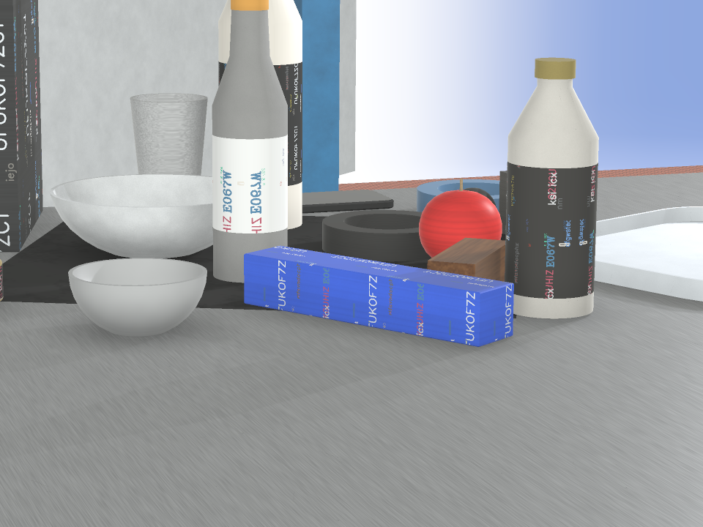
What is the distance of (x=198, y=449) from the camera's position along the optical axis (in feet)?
3.744

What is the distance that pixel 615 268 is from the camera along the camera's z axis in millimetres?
1579

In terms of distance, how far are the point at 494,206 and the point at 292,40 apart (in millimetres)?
270

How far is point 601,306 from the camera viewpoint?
1.514 m

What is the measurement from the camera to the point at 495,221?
1.622 metres

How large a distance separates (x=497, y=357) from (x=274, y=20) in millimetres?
521

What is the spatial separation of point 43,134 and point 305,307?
155.93 inches

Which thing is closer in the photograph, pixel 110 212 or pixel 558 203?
pixel 558 203

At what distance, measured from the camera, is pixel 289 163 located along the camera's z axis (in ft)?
5.890

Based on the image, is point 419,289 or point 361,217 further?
point 361,217

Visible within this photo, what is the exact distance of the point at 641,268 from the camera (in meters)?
1.631

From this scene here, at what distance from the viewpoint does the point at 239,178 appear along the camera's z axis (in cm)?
156.2

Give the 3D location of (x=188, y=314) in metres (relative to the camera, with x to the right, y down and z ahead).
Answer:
(-0.116, 0.036, 1.414)

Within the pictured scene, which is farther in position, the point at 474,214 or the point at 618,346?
the point at 474,214

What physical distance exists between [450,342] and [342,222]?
13.17 inches

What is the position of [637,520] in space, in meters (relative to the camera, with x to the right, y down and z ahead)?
(0.147, 0.132, 1.024)

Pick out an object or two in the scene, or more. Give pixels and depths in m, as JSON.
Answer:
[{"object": "box", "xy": [380, 295], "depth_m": 1.422}]

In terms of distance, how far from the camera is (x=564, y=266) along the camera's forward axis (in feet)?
4.776
